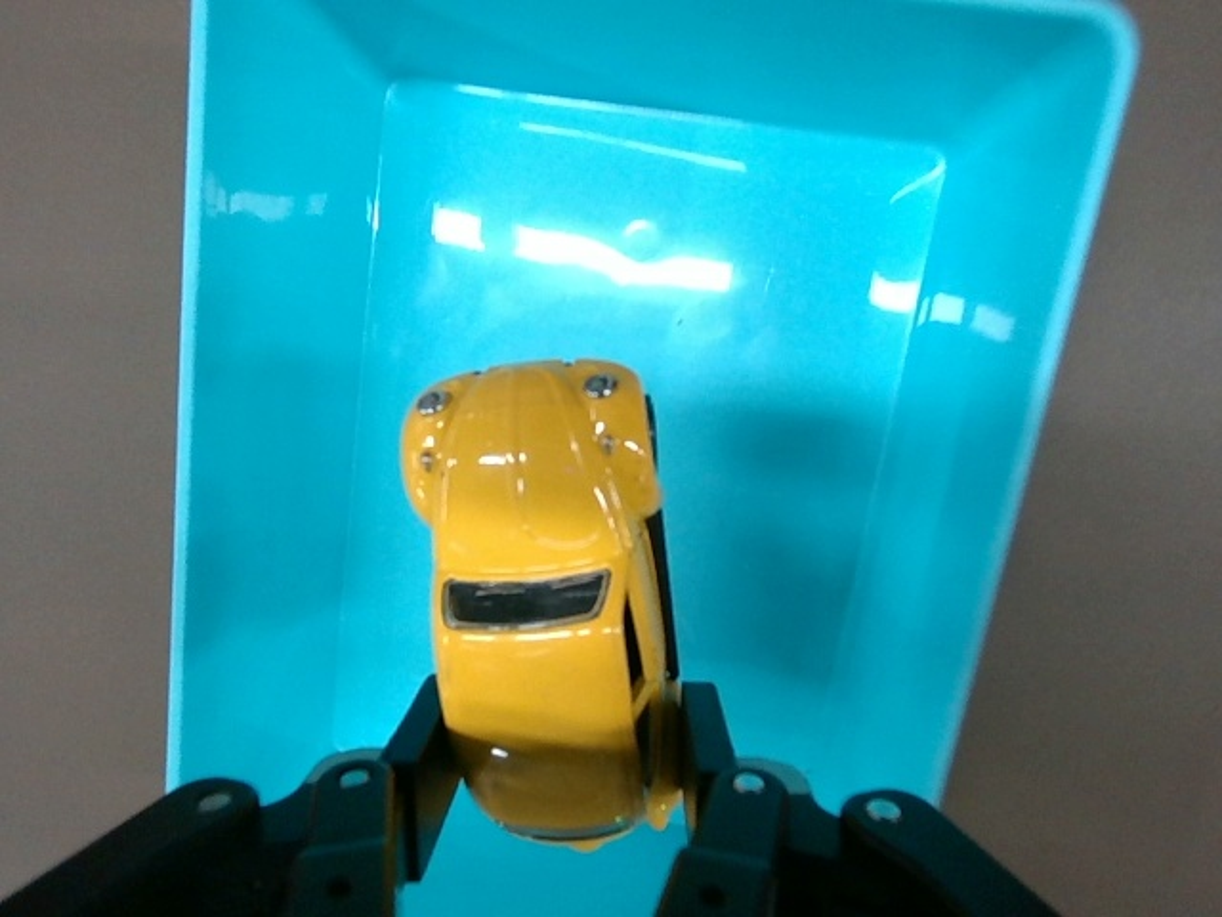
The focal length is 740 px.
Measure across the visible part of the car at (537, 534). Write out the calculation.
Real size ≈ 9.3 cm
Edge pixels: (518, 365), (574, 847)
Size in the image = √((574 - 518)² + (847 - 365)²) = 485 px
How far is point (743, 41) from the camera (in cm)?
22.4
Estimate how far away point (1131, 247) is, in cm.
27.6
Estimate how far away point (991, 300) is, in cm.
23.3
